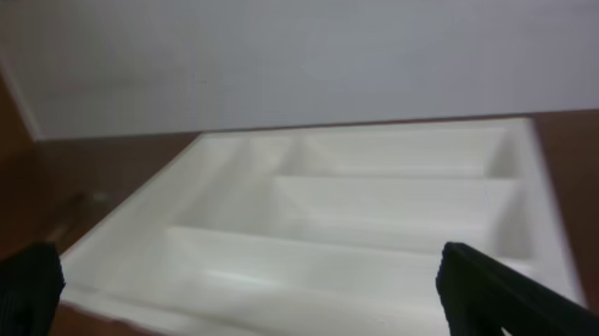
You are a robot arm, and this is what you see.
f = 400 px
please estimate depth for the white container at (264,220)
Round it.

17 in.

is the white container at (264,220) left of the jaws
Return a boolean.

False

